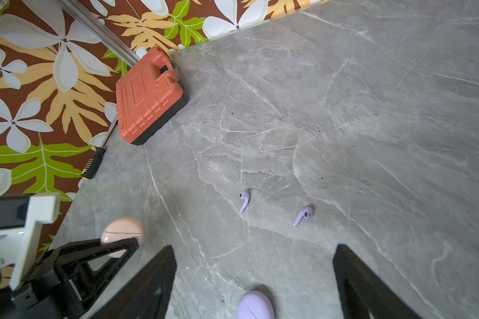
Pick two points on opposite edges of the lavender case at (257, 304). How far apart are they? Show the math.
Actual span ≈ 4.4 cm
Endpoints: (238, 304), (272, 304)
Apparent span = 272 − 238 = 34 px
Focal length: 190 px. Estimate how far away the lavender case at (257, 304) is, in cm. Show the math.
Depth = focal length × actual span ÷ apparent span = 190 × 4.4 ÷ 34 = 24.6 cm
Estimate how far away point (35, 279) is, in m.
0.195
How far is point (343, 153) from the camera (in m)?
0.281
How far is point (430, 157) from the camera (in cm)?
23.5
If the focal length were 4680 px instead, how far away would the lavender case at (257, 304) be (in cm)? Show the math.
Depth = focal length × actual span ÷ apparent span = 4680 × 4.4 ÷ 34 = 605.6 cm
